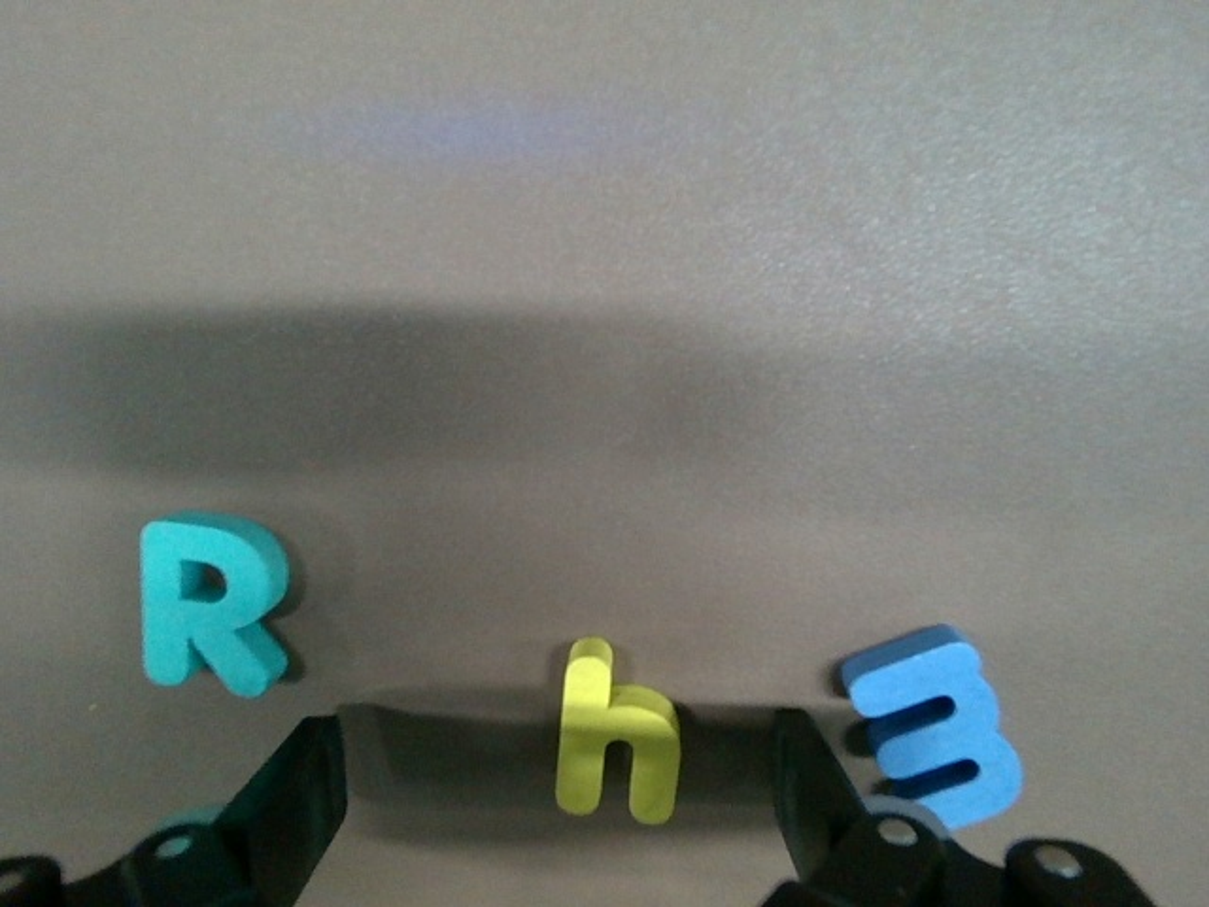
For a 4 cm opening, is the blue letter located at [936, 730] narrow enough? Yes.
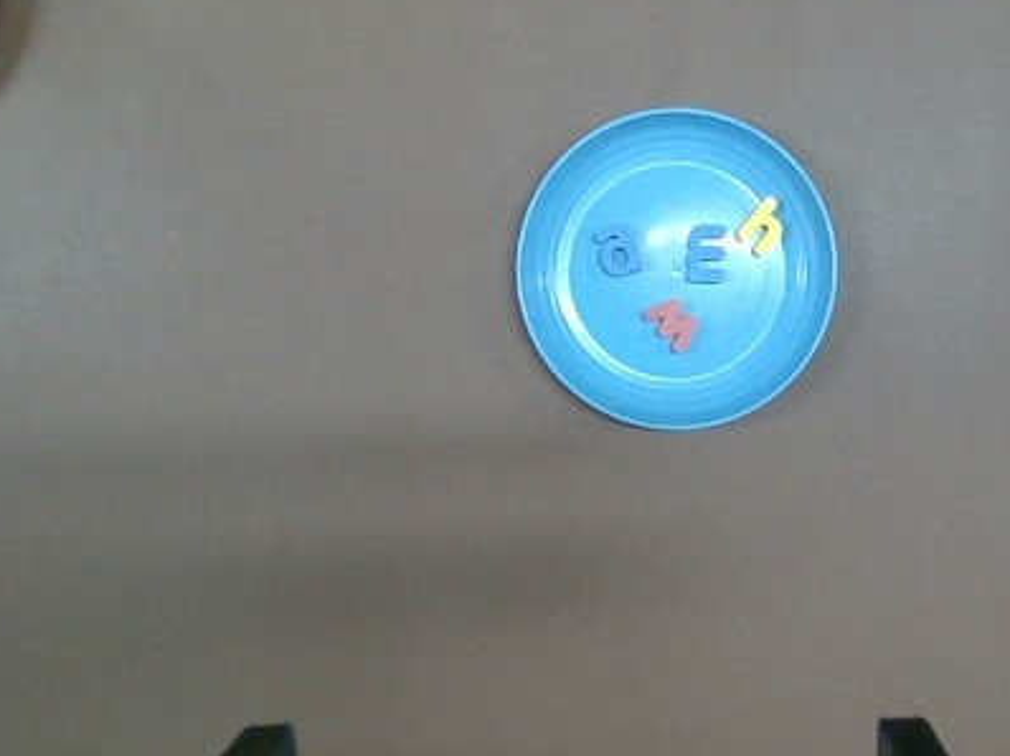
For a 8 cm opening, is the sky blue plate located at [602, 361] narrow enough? No.
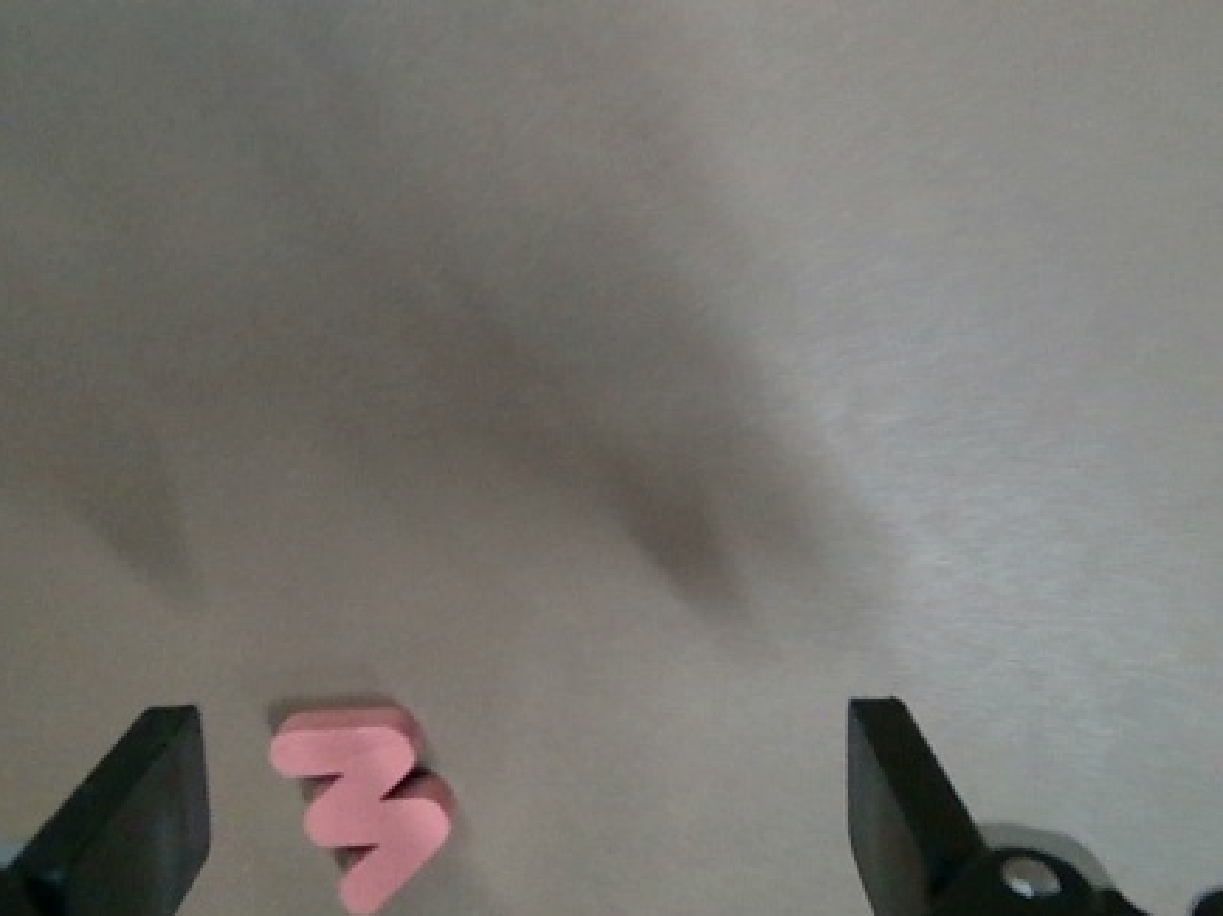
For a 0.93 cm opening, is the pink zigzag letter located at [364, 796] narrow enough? No.
